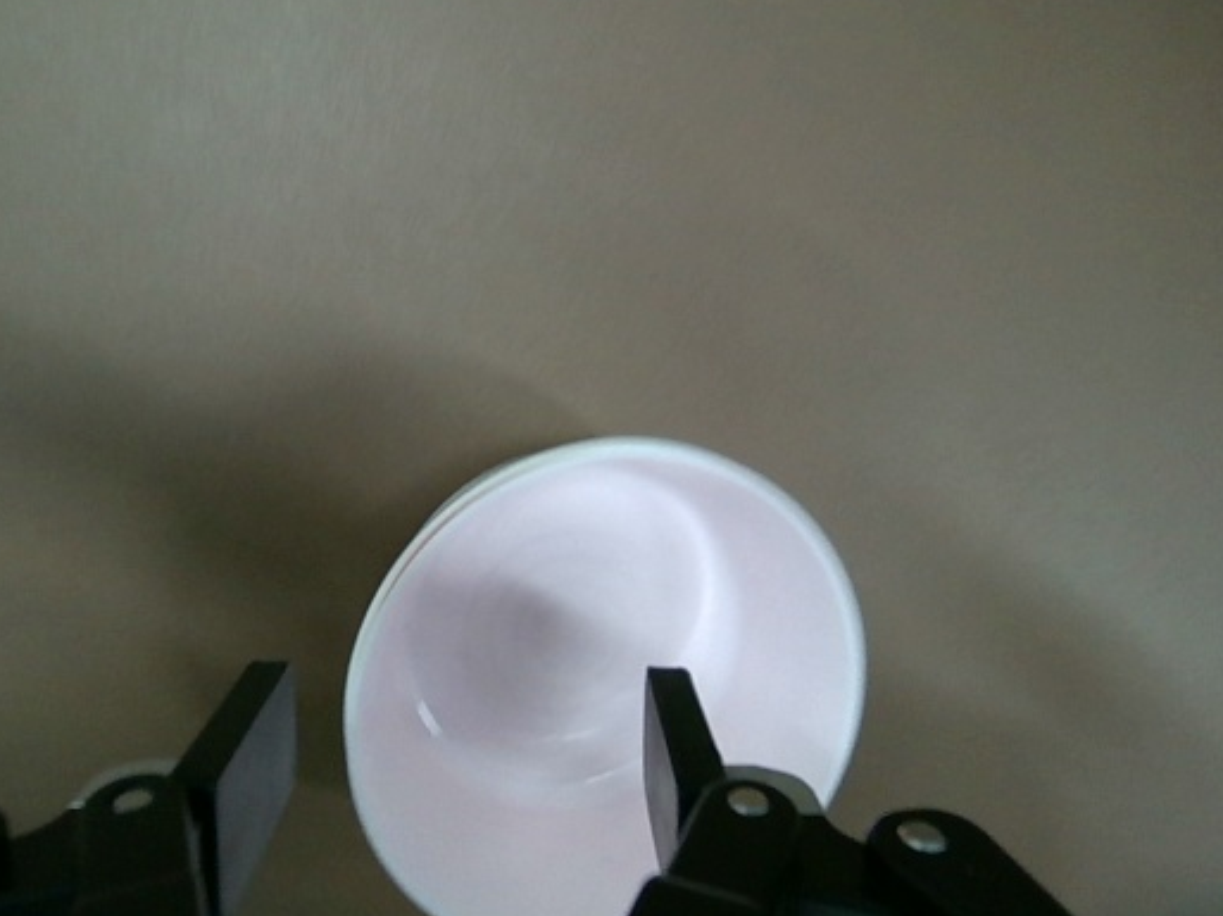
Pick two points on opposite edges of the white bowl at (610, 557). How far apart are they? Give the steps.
Physical span ≈ 12.6 cm
Opposite edges: (358, 806), (826, 542)
Apparent span = sqrt((826 - 358)^2 + (806 - 542)^2) = 537 px
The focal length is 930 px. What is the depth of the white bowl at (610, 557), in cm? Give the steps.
Distance = focal length * physical span / apparent span = 930 * 12.6 / 537 = 21.8 cm
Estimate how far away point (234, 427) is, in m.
0.228
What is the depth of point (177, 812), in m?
0.111
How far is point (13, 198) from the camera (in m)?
0.213
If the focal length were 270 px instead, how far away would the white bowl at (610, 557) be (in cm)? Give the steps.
Distance = focal length * physical span / apparent span = 270 * 12.6 / 537 = 6.3 cm
